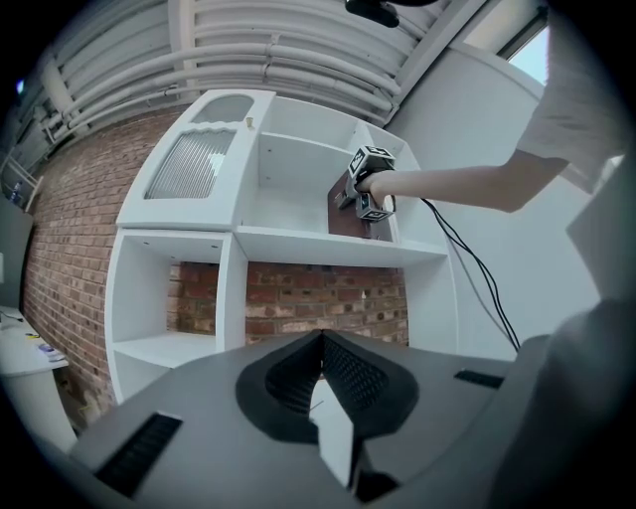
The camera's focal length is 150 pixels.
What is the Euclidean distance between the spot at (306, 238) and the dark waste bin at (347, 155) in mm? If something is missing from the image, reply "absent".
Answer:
absent
Point to a shelf board. If something is missing from the image, reply "absent".
Answer:
(297, 243)
What's the depth of the spot at (326, 198) in this frame in mm?
Answer:
639 millimetres
